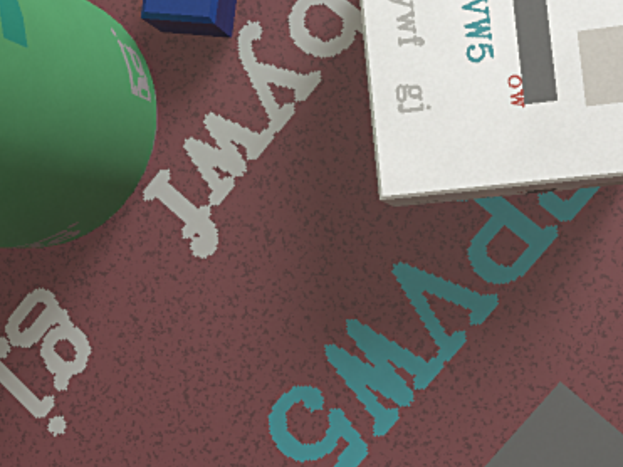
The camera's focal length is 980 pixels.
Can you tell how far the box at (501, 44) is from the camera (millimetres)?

219 millimetres

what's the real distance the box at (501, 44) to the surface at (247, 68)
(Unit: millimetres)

80 millimetres

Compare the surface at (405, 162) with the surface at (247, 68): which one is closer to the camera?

The surface at (405, 162)

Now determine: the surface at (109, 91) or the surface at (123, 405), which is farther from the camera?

The surface at (123, 405)

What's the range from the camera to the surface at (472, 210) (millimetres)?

261 millimetres

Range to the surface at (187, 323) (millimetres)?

274 millimetres

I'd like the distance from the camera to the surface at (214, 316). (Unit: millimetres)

272 millimetres

